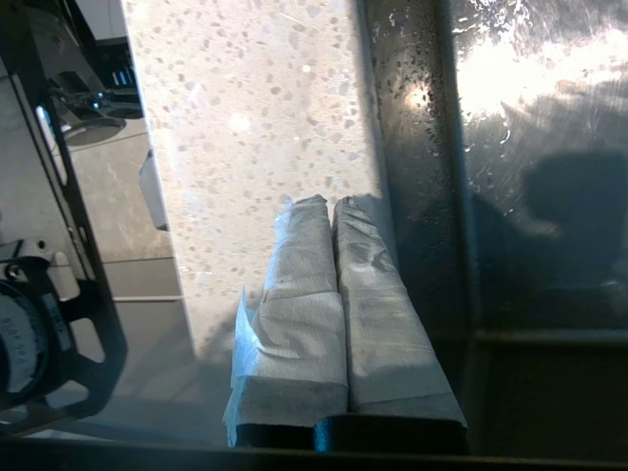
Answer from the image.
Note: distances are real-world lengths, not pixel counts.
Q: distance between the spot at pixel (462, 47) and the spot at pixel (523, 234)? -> 15.3cm.
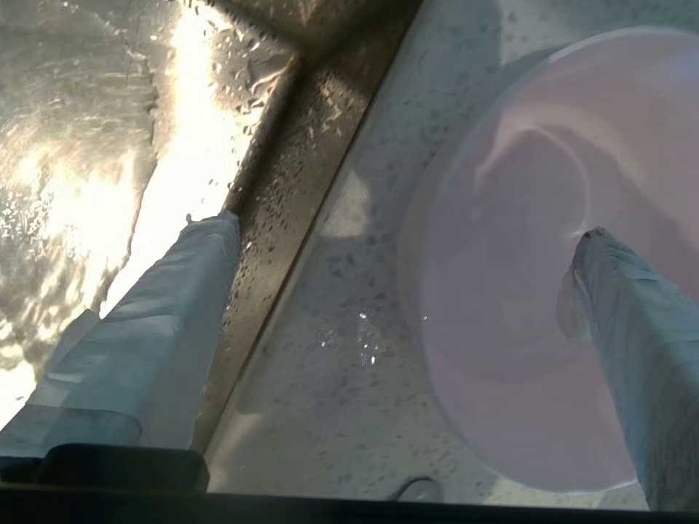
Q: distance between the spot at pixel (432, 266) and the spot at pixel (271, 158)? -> 21.2cm.
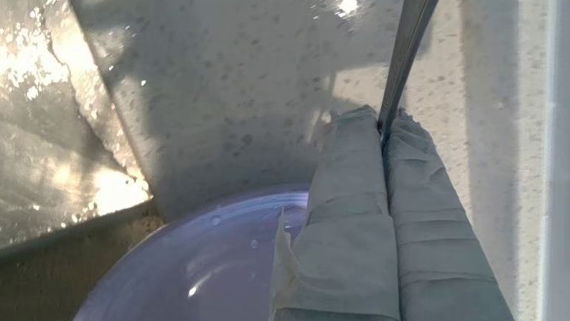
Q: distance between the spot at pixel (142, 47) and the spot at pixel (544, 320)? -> 25.3cm.
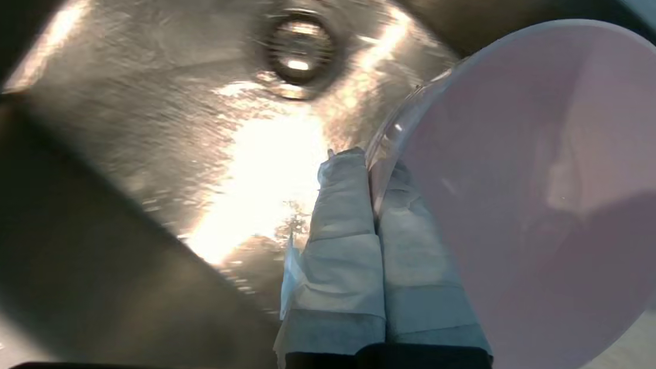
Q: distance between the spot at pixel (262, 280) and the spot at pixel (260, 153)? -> 15.4cm.
